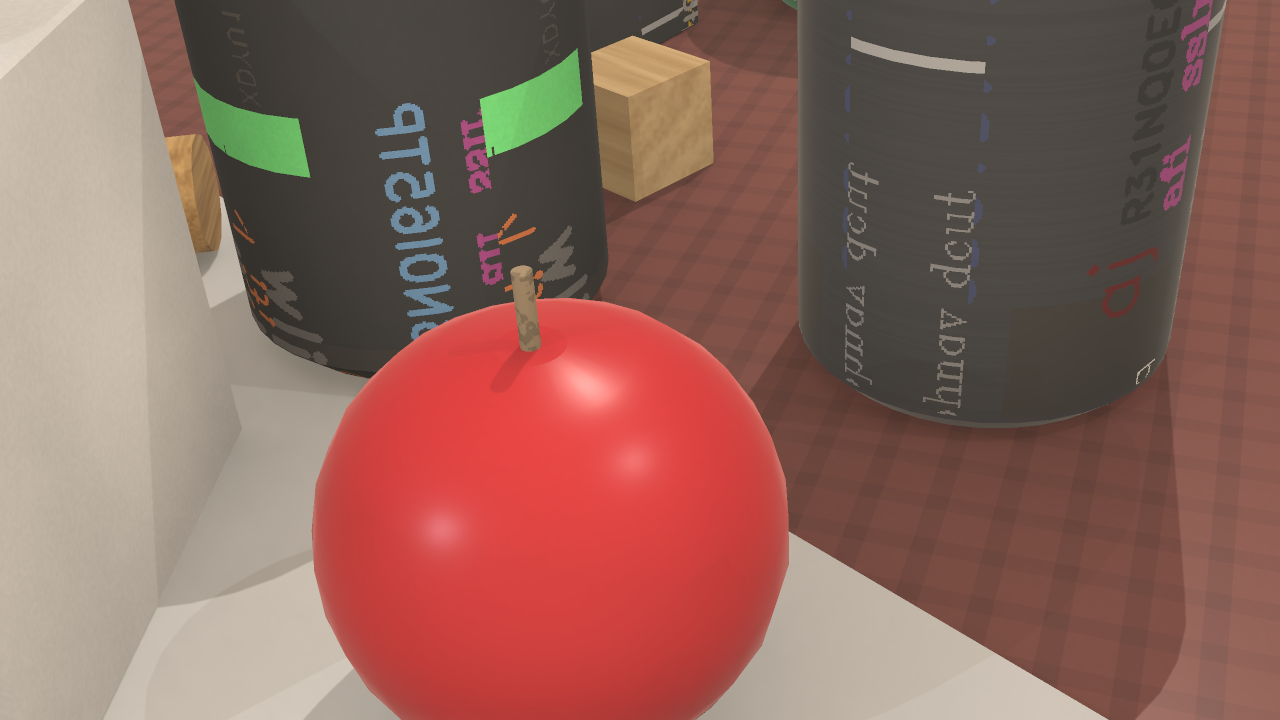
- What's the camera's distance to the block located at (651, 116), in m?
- That's 0.315 m.
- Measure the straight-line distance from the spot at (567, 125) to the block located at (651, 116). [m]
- Around 0.066 m, point to point.
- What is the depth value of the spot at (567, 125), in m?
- Close to 0.252 m.
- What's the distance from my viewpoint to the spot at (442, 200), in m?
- The depth is 0.241 m.
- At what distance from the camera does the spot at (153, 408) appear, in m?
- Estimated at 0.219 m.
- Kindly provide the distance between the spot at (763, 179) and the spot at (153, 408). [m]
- Somewhere around 0.155 m.
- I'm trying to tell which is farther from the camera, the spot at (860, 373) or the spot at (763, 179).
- The spot at (763, 179) is more distant.
